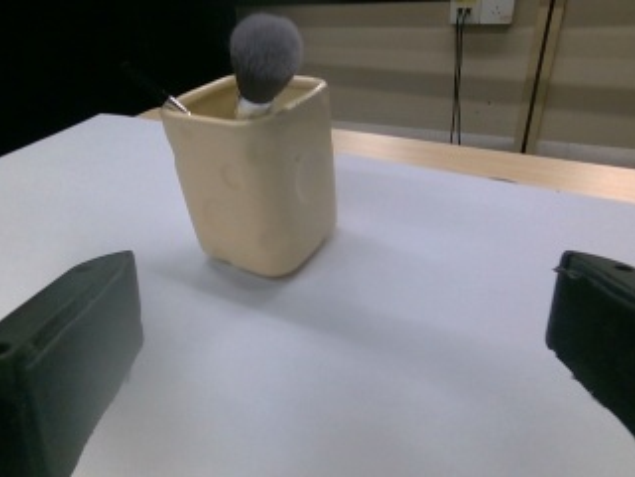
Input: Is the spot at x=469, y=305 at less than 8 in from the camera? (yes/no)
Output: No.
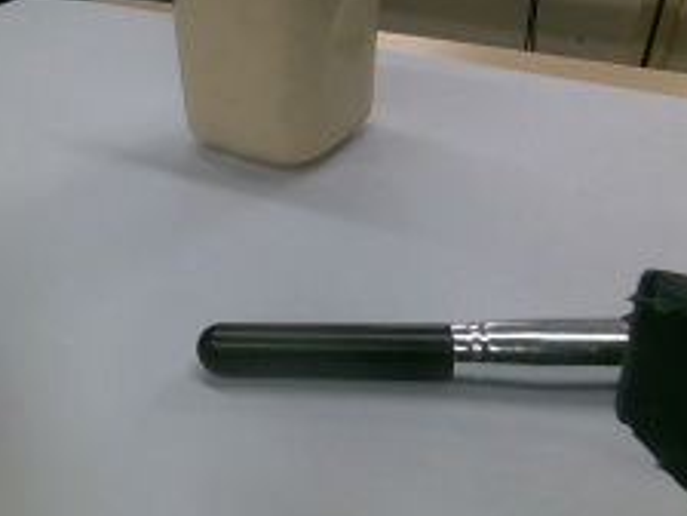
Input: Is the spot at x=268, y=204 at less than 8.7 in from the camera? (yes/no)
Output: No.
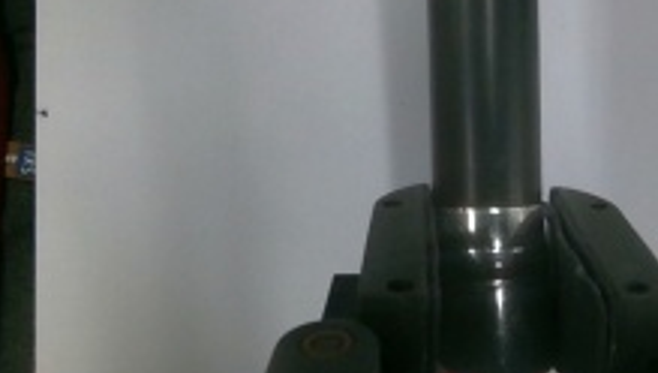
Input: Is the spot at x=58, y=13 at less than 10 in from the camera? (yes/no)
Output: Yes.
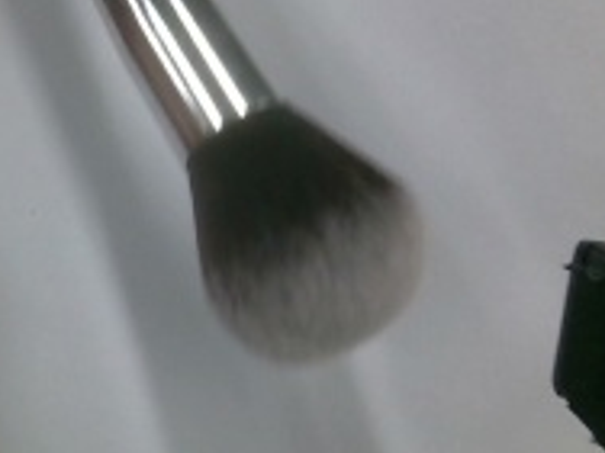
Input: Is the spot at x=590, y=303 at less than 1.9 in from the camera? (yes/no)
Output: No.
